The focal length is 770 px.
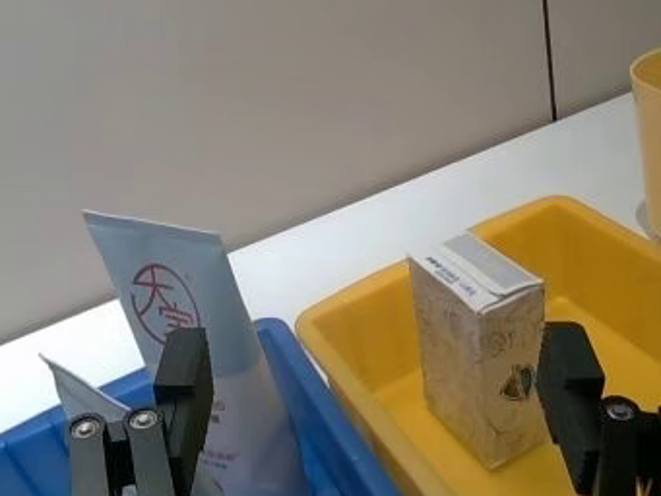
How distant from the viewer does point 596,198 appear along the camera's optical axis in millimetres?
574

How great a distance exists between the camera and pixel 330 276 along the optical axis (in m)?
0.548

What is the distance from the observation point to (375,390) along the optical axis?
1.407ft

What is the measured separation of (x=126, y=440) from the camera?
0.505ft

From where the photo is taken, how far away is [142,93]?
1.749 feet

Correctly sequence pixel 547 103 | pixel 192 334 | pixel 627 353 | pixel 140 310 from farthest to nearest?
pixel 547 103 > pixel 627 353 > pixel 140 310 > pixel 192 334

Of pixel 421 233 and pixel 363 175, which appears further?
pixel 363 175

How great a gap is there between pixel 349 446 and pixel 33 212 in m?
0.326

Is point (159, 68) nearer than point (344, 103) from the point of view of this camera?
Yes

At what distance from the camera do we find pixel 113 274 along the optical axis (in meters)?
0.273

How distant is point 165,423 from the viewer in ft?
0.525

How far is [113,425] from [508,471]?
258 mm

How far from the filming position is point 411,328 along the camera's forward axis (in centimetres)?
42.9

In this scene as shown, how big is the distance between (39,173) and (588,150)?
0.432 metres

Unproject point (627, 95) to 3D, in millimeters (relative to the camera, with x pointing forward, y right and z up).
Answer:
(709, 279, 143)

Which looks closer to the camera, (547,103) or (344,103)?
(344,103)

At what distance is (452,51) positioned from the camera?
620mm

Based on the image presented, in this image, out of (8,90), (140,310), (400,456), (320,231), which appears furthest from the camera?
(320,231)

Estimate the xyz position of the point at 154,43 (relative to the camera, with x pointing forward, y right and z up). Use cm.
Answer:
(52.3, -12.0, 13.9)

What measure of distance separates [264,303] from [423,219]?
144 millimetres

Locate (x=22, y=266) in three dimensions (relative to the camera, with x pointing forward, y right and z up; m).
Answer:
(0.547, -0.219, -0.013)

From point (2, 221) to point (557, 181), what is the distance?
41.4 centimetres

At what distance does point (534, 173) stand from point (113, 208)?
0.331 m
